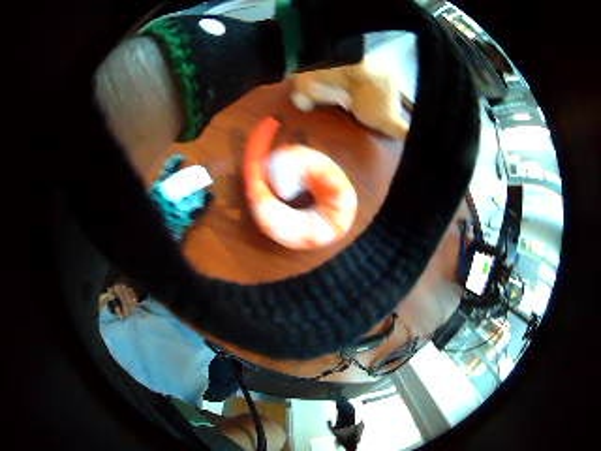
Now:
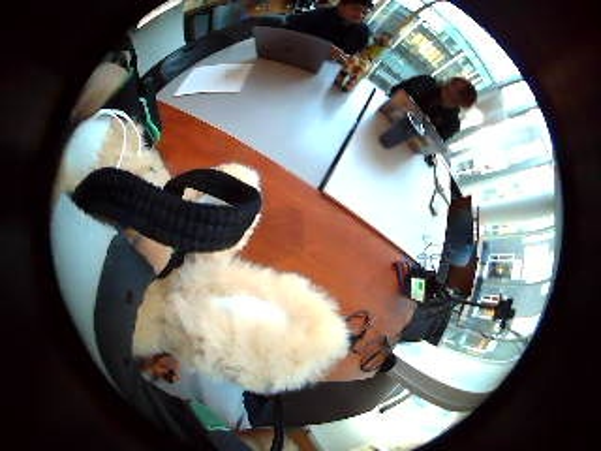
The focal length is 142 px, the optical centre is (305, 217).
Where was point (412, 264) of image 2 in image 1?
[477, 231]
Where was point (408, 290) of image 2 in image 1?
[466, 272]
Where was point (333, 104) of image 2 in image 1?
out of view
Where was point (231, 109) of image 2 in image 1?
out of view
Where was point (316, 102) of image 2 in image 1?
out of view
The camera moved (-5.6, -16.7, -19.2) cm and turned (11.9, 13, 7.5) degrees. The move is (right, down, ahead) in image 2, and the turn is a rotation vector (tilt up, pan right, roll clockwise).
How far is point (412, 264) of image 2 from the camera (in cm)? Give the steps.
Same point in image 1: (477, 231)
Lens distortion: too large to triangulate
Depth ≈ 49.1 cm
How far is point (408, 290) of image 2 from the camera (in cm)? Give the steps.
Same point in image 1: (466, 272)
Lens distortion: too large to triangulate
Depth ≈ 47.1 cm
